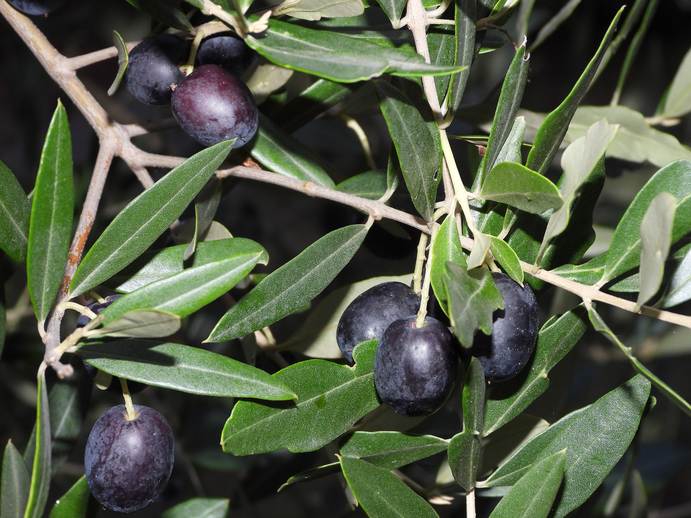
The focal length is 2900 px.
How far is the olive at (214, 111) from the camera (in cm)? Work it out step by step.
Edges: (171, 106), (256, 106)
Actual size ≈ 1.8 cm
Size in the image = 256 - 171 = 85 px
Depth = focal length × actual size / size in the image = 2900 × 1.8 / 85 = 61.4 cm
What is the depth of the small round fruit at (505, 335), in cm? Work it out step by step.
Edges: (526, 283), (489, 380)
Actual size ≈ 2.4 cm
Size in the image = √((526 - 489)² + (380 - 283)²) = 104 px
Depth = focal length × actual size / size in the image = 2900 × 2.4 / 104 = 66.9 cm
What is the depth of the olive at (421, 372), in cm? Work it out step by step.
Edges: (416, 316), (416, 416)
Actual size ≈ 2.3 cm
Size in the image = 416 - 316 = 100 px
Depth = focal length × actual size / size in the image = 2900 × 2.3 / 100 = 66.7 cm
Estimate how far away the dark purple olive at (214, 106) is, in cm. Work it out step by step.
Edges: (171, 106), (256, 106)
Actual size ≈ 1.8 cm
Size in the image = 256 - 171 = 85 px
Depth = focal length × actual size / size in the image = 2900 × 1.8 / 85 = 61.4 cm
